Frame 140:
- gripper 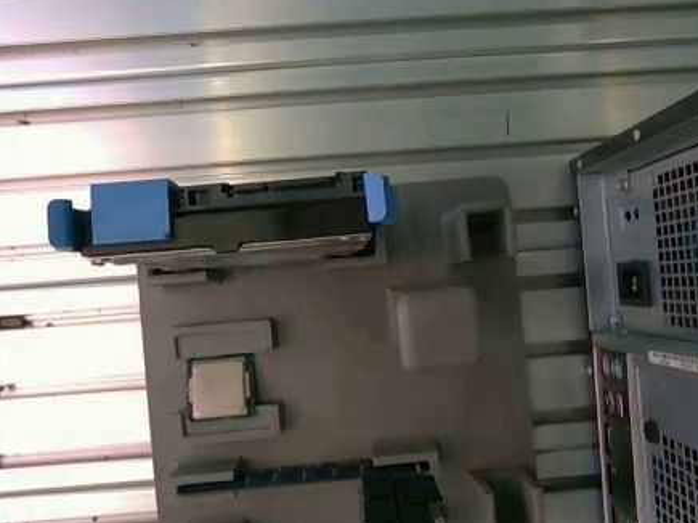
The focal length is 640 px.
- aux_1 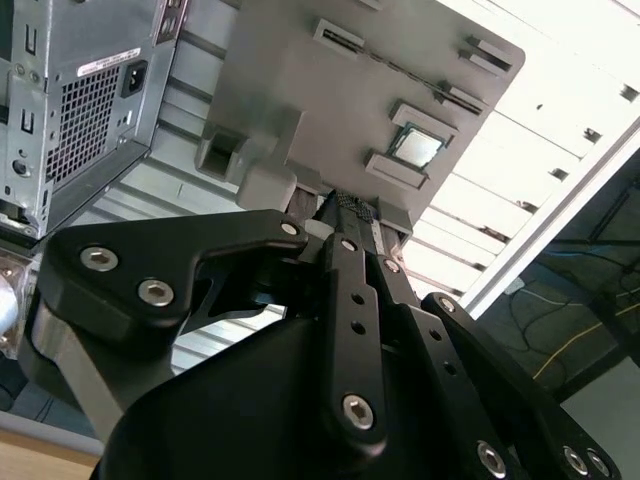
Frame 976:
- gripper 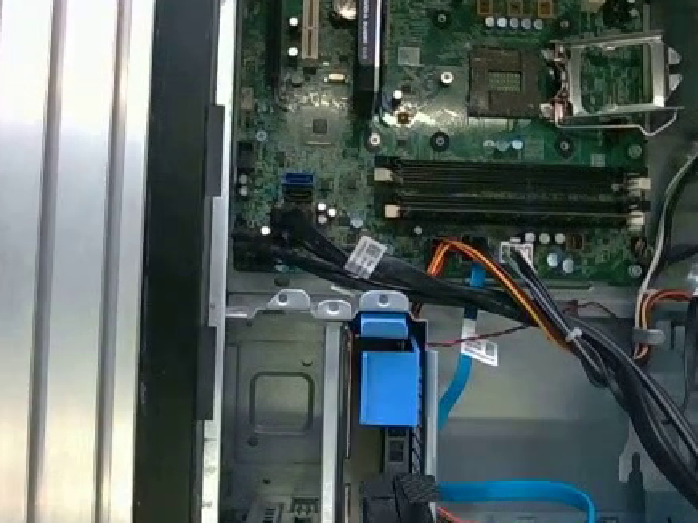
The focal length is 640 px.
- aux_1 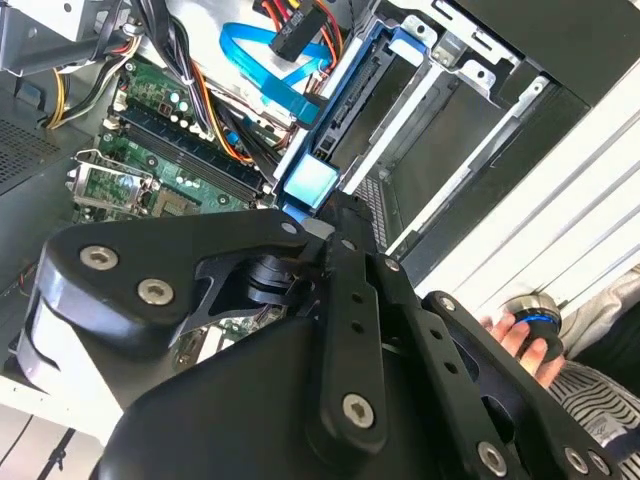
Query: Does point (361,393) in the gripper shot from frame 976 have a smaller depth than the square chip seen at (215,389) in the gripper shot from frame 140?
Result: yes
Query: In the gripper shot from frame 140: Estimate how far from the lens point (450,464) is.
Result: 364 mm
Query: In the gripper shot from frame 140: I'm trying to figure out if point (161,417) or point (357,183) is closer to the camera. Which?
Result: point (357,183)
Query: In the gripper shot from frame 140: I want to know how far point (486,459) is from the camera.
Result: 365 mm
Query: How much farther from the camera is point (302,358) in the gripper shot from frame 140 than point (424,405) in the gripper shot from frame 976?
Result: 125 mm
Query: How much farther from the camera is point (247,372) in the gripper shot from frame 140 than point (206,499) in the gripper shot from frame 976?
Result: 144 mm
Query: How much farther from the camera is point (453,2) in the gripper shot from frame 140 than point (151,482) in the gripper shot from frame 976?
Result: 173 mm
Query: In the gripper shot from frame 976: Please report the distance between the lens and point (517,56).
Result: 380 mm
